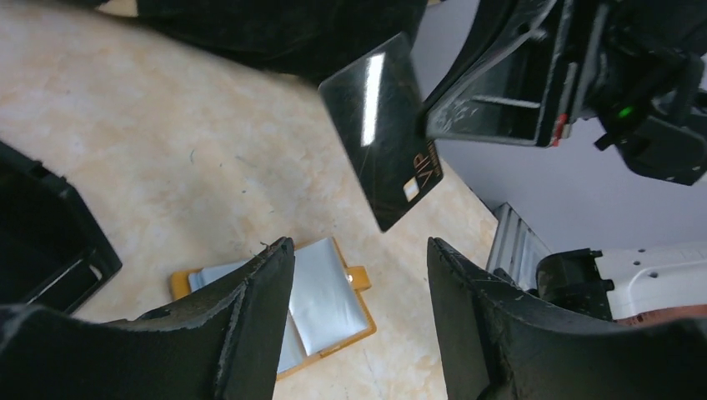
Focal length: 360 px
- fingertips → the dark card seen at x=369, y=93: 68 millimetres
